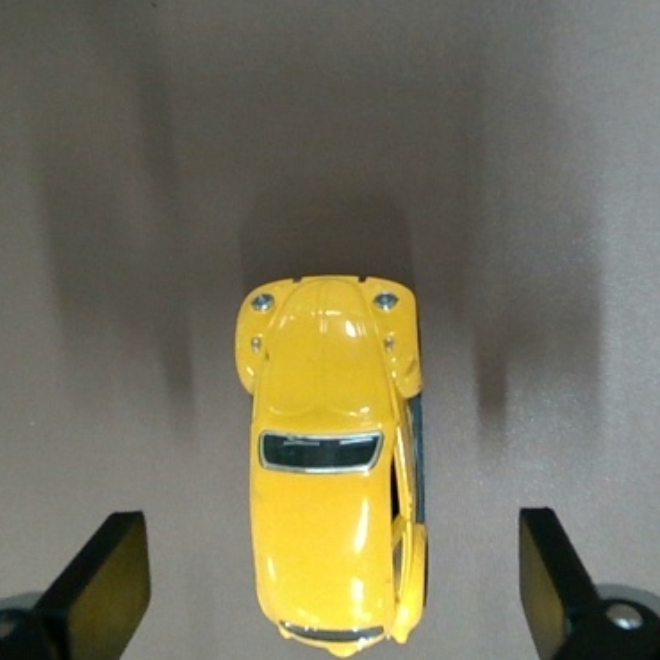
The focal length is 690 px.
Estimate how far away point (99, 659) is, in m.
0.12
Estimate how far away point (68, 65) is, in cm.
18.2
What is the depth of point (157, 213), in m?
0.19
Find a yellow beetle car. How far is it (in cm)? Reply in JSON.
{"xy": [327, 345], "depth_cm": 15.1}
